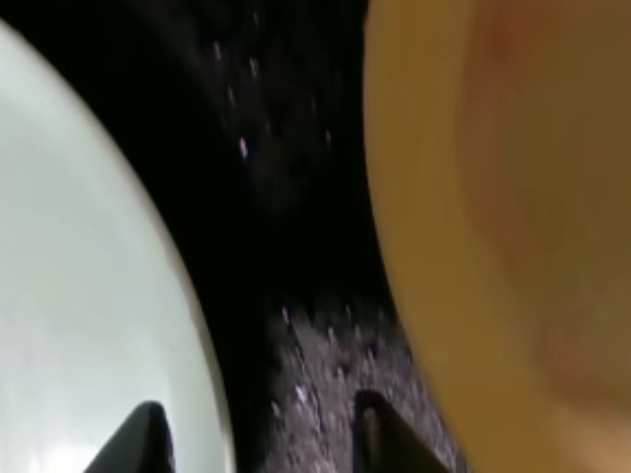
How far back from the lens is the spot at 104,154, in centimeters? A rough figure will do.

approximately 11 cm

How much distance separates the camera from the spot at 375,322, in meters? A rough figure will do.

approximately 0.12 m

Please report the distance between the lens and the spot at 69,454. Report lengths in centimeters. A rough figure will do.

approximately 12 cm

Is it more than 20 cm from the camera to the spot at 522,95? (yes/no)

no

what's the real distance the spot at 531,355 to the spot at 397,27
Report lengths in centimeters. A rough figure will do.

approximately 5 cm

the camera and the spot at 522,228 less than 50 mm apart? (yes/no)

no

